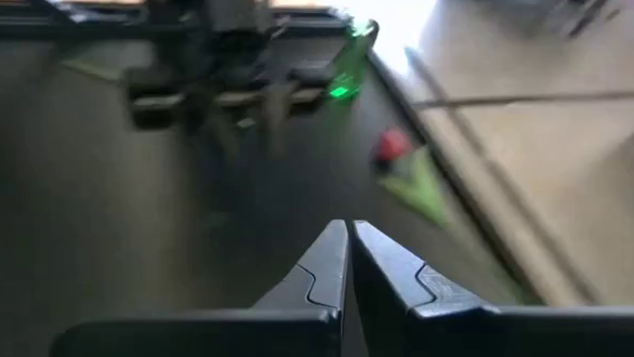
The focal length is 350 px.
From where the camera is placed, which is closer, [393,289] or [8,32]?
[393,289]

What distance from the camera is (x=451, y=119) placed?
199.4 cm

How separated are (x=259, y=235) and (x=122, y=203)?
160 mm

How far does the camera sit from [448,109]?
204.5cm

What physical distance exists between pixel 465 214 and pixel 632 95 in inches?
119.10

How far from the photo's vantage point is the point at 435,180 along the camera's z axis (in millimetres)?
524

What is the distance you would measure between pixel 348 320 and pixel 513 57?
110.86 inches

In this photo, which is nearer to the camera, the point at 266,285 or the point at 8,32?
the point at 266,285

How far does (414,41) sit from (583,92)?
4.144 ft

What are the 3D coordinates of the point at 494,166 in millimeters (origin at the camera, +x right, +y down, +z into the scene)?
(935, -66, 1825)

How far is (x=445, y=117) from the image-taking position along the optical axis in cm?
199.6

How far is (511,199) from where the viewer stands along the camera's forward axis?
1.698m

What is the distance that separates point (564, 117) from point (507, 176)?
0.825m

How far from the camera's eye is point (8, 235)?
1.184ft

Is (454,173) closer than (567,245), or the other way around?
(454,173)

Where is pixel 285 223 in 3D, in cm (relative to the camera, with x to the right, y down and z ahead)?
(-3.9, 5.5, 43.2)

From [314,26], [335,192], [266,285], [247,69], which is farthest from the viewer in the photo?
[314,26]

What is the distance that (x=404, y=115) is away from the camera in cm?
60.3

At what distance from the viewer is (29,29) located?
21.82 inches

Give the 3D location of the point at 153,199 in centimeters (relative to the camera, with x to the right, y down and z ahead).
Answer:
(-19.3, 2.5, 41.7)

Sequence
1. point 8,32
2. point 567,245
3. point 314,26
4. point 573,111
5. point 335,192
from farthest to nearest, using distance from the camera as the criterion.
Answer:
point 573,111
point 567,245
point 314,26
point 8,32
point 335,192

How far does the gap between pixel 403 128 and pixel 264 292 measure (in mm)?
352

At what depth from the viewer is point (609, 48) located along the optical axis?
2.959m
